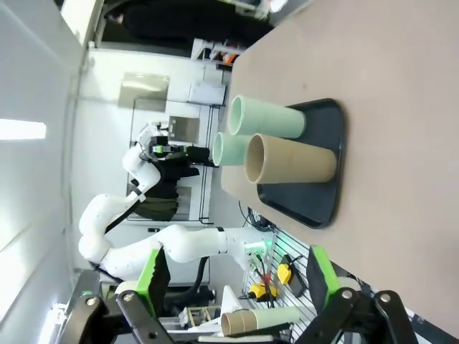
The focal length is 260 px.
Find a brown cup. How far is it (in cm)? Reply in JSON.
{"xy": [276, 160], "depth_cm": 40.8}
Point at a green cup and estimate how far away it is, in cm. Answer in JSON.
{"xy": [252, 116], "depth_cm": 51.4}
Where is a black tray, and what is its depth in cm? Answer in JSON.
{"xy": [310, 203], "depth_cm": 53.3}
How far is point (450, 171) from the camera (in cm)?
24.4
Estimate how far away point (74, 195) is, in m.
3.857
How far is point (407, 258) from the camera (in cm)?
29.7
